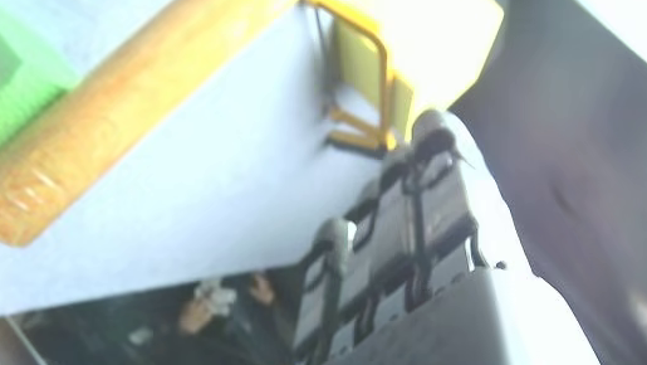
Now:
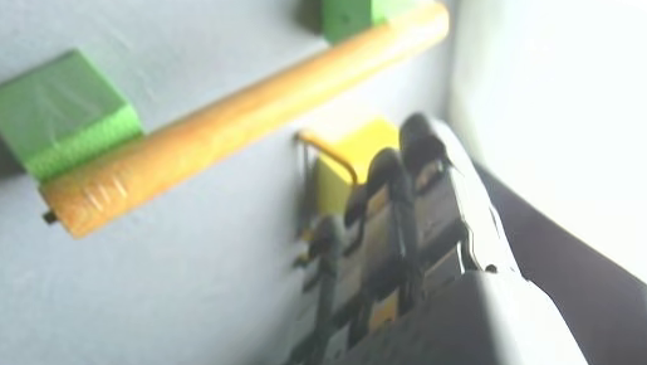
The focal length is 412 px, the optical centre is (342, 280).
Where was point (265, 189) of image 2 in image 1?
[272, 73]
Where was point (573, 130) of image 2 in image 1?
out of view
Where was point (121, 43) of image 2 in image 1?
out of view
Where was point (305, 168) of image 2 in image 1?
[321, 35]
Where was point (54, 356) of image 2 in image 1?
[86, 282]
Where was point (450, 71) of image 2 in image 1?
out of view
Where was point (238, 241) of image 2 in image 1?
[250, 138]
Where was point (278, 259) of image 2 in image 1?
[303, 145]
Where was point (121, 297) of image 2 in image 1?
[134, 220]
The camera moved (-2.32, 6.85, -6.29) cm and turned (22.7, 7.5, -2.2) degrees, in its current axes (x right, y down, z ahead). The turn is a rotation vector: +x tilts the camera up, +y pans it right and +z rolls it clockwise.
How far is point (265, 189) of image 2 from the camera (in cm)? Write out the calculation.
Same point in image 1: (272, 73)
Lens distortion: small
Without the rotation = (272, 73) rotated by (-22.7, -7.5, 2.2) degrees = (230, 245)
Shift in y = 245 − 189 = 56 px
Pixels from centre = 245 − 280 = -35 px
Depth = (focal length × move down − pixels from centre × move ahead) ÷ shift = (412 × 6.85 − (-35) × (-6.29)) ÷ 56 = (2822.2 − 220.15) ÷ 56 = 2602.05 ÷ 56 = 46.5 cm
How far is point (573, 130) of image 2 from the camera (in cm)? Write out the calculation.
Same point in image 1: out of view, so can't triangulate
Estimated depth ≈ 51.1 cm
